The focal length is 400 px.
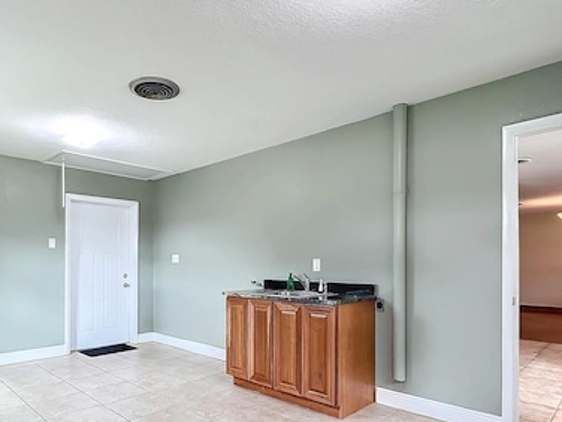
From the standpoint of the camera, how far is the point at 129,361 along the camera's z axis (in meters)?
4.41

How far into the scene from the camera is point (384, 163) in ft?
11.6

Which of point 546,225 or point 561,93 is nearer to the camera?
point 561,93

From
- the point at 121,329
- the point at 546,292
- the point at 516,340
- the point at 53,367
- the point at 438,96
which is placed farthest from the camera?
the point at 546,292

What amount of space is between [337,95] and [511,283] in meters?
1.80

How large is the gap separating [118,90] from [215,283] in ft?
8.74

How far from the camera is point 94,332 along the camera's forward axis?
5128 millimetres

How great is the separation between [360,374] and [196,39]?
8.63 ft

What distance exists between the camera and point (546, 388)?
3.78 metres

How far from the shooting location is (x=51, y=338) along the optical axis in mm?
4602

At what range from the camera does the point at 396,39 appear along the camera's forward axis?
2462mm

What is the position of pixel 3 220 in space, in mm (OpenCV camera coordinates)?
(-3191, 127, 4417)

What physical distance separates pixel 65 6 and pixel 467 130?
8.70 feet

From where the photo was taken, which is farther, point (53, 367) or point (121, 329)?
point (121, 329)

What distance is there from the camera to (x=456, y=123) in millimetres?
3184

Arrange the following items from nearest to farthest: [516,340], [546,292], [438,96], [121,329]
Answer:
[516,340]
[438,96]
[121,329]
[546,292]

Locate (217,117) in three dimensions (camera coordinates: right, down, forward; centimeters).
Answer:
(-57, -78, 360)

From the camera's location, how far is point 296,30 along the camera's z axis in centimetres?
234

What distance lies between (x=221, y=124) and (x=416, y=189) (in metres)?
1.78

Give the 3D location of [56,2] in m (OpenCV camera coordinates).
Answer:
(-1.08, -0.97, 2.00)

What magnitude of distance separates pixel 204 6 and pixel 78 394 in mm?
3191

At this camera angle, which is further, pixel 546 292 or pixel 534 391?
pixel 546 292

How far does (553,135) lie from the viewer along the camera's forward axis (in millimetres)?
4270
